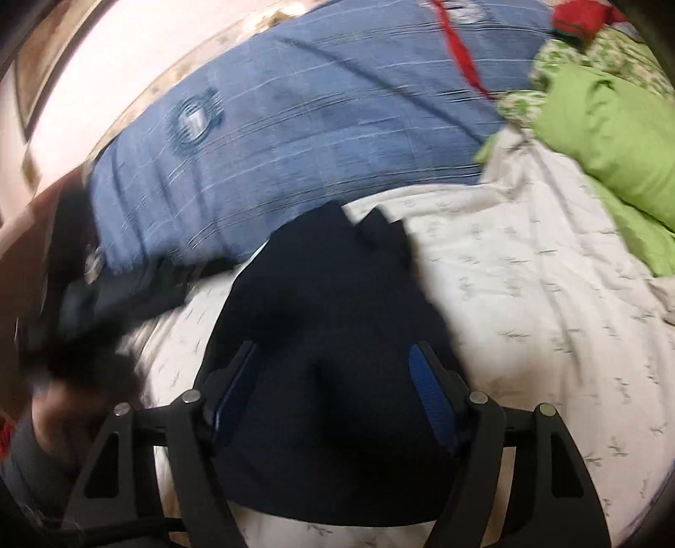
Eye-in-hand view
* **farther from lens, the spot at pixel (134,174) or the spot at pixel (176,350):** spot at pixel (134,174)
* **depth to the spot at pixel (315,189) (meters):** 0.436
* **the spot at pixel (370,73) z-depth (meters):** 0.343
